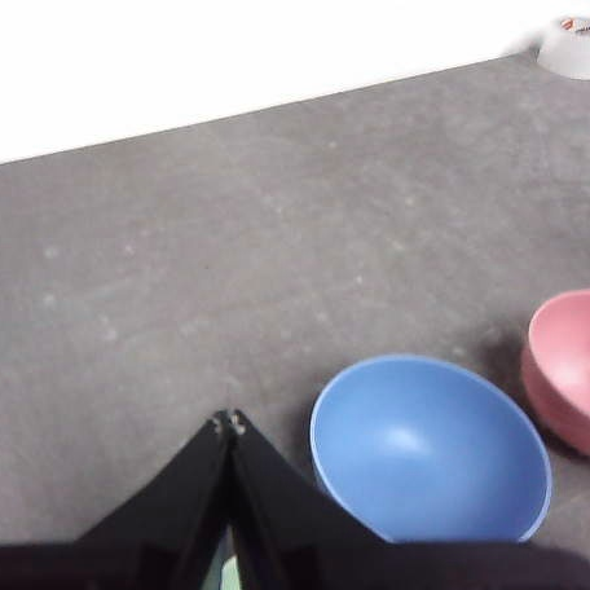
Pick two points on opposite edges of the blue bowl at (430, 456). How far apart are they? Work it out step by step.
Physical size ≈ 14.8 cm
Opposite edges: (312, 449), (544, 446)
Size in the image = √((544 - 312)² + (449 - 446)²) = 232 px
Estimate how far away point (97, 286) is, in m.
0.599
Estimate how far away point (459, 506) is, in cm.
41.0
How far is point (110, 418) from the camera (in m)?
0.483
